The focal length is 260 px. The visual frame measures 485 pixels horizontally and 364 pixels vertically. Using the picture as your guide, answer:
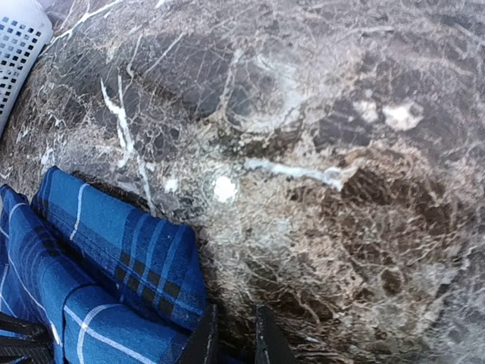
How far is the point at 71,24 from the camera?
22.9 cm

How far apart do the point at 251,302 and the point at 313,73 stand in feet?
0.333

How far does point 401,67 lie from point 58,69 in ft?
0.989

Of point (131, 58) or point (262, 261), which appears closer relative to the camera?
point (262, 261)

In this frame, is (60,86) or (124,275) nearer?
(124,275)

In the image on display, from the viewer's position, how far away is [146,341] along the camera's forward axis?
86mm

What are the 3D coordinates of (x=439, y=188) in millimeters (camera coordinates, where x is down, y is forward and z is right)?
(2, 77, 76)

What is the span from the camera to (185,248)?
10.6cm

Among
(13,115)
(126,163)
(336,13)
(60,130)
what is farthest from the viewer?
(13,115)

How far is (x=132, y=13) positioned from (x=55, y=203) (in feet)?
0.521

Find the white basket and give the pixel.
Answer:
[19, 46]

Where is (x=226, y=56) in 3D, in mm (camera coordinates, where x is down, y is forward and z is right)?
(-65, 123, -5)

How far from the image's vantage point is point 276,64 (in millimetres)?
111

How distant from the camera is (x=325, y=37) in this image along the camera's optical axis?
0.102m

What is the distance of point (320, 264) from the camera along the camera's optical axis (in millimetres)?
93

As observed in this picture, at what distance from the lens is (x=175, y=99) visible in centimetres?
13.3

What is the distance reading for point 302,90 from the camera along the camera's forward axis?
0.342ft

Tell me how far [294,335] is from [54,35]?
404mm
